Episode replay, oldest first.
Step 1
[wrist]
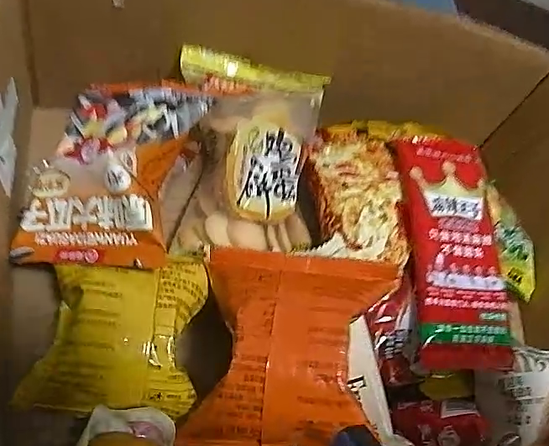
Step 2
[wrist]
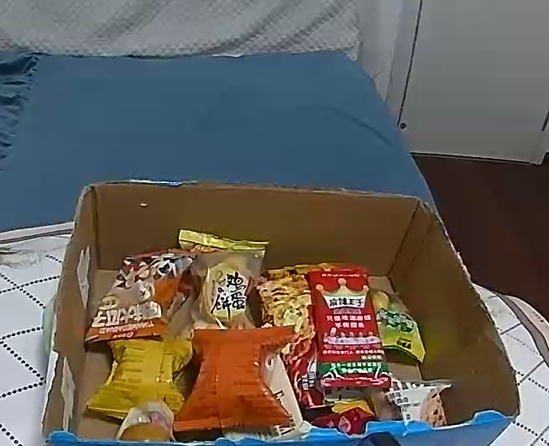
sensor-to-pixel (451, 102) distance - 200cm.
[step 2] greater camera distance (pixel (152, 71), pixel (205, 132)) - Pixel (152, 71).
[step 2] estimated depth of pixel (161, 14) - 159cm.
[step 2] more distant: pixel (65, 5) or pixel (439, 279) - Pixel (65, 5).
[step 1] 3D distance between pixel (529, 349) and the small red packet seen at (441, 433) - 8cm.
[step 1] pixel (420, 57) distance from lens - 28cm.
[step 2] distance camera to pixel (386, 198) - 50cm.
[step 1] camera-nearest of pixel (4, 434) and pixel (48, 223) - Pixel (4, 434).
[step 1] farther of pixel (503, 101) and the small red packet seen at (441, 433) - Pixel (503, 101).
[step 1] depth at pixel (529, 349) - 26cm.
